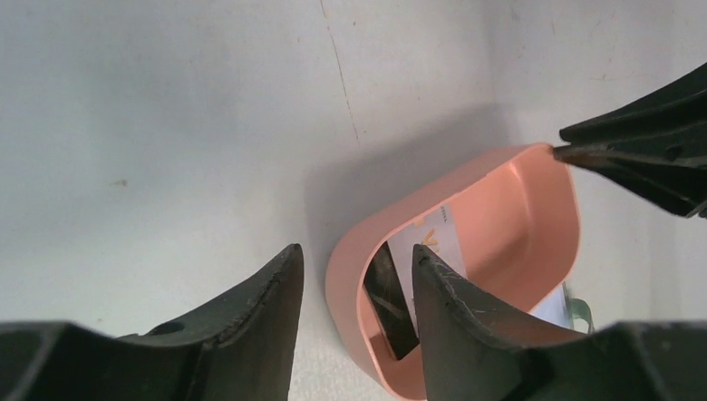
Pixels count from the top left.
[INFO] the spot at (0, 360)/the spot at (408, 290) farther from lens: spot at (408, 290)
[INFO] depth at the spot at (171, 255) (centimeters): 18
[INFO] the spot at (24, 258) distance from viewpoint (centimeters): 15
[INFO] the spot at (455, 136) depth estimate (centimeters): 27
[INFO] the spot at (324, 177) depth value (centimeters): 22
